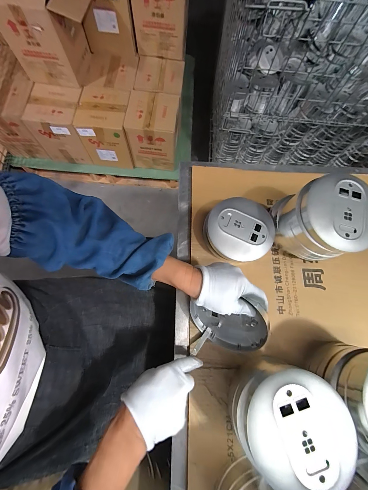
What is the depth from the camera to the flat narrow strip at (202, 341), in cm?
38.4
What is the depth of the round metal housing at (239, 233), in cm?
43.8
